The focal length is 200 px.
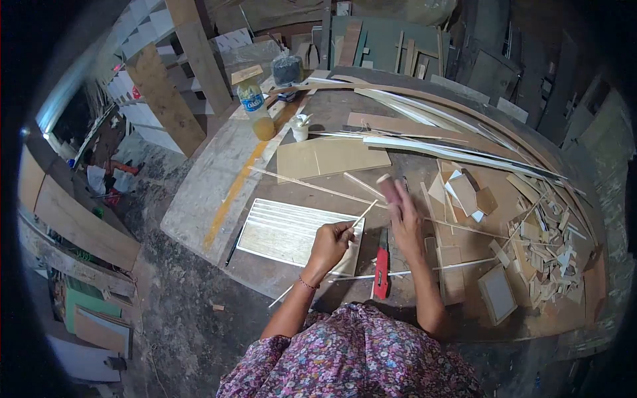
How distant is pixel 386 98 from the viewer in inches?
31.39

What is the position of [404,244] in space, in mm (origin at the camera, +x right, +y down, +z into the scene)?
(127, 66, 331)

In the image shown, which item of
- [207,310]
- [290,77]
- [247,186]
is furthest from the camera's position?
[207,310]

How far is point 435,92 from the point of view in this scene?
95.3cm

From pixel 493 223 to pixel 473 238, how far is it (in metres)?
0.14

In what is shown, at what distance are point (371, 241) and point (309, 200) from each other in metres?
0.22

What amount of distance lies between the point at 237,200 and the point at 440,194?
0.69m

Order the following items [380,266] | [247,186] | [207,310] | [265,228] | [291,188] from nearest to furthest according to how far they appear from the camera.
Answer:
[380,266], [265,228], [291,188], [247,186], [207,310]

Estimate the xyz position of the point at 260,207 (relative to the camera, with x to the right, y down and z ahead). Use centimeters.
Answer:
(-21.1, 0.6, 60.0)

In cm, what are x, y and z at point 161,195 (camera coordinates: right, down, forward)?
(-212.3, -13.2, 191.8)

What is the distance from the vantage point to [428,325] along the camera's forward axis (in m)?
0.30

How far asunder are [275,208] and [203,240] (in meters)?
0.32

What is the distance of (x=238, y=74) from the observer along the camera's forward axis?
1.851ft

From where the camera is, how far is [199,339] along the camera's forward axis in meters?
1.14

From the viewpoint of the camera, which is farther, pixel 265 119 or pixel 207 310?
pixel 207 310

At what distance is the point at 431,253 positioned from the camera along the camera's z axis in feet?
1.60

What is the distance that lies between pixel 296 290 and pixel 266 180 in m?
0.43

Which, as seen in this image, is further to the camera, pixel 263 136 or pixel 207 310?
pixel 207 310

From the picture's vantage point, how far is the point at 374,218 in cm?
56.4

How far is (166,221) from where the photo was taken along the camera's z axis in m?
0.68

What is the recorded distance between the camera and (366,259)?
0.51 metres

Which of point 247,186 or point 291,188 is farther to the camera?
point 247,186

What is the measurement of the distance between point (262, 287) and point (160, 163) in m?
2.98
